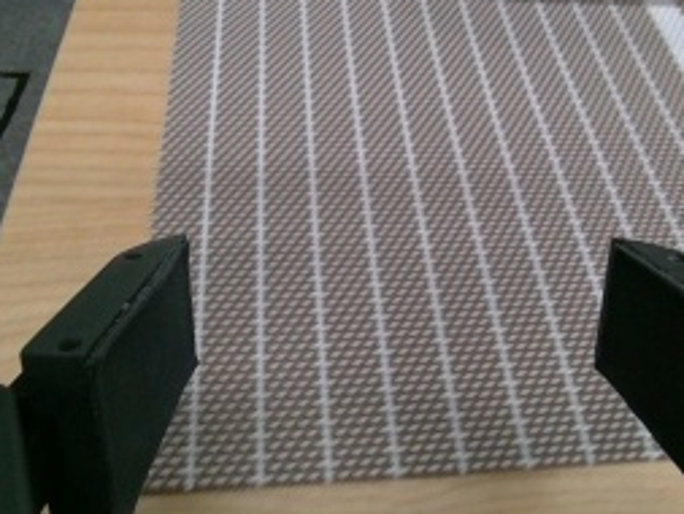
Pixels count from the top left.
point (28, 63) depth estimate - 1054 mm
point (566, 247) observed depth - 142 mm
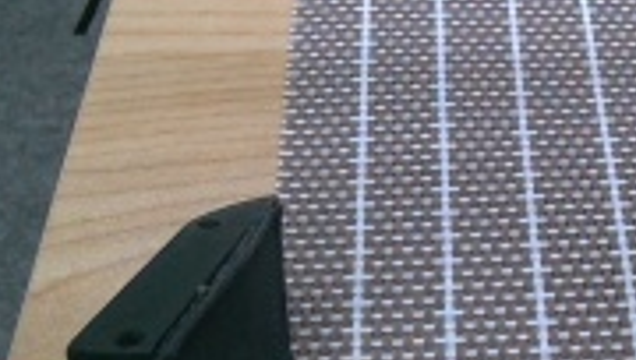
point (464, 111) depth estimate - 125 mm
point (609, 142) observed depth - 117 mm
